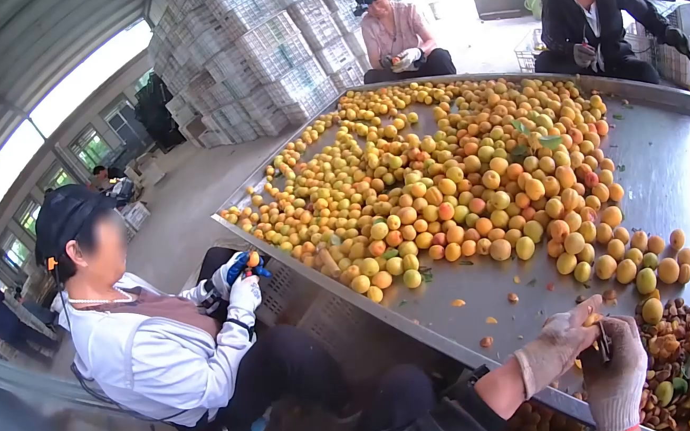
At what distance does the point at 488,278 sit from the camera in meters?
0.604

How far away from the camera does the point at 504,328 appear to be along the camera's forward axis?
0.514 m

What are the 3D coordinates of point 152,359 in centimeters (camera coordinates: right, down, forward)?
(-39.4, 28.7, 53.0)

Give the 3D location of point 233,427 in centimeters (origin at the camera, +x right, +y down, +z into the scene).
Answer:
(-30.0, 56.6, 70.0)

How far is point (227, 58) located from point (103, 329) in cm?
287.9

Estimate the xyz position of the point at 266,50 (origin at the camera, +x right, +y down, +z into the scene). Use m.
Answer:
(-0.685, -1.485, 2.571)

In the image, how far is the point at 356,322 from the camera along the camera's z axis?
1.015 meters

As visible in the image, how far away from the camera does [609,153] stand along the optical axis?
0.643 meters

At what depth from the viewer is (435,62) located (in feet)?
5.014

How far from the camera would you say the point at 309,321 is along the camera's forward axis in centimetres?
100.9

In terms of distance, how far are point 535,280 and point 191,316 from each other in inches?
32.12

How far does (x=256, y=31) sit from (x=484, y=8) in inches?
118.05

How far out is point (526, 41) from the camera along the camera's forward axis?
181.3 cm

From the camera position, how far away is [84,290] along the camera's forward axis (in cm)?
52.1

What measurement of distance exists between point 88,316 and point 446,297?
28.63 inches

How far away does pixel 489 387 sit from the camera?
0.274 m
